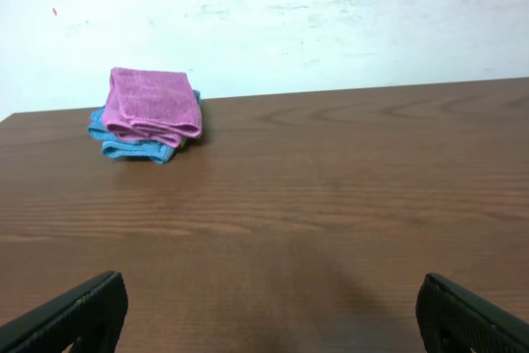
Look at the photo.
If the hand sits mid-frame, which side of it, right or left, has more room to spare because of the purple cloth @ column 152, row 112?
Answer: right
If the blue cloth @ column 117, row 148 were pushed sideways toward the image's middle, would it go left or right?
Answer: right
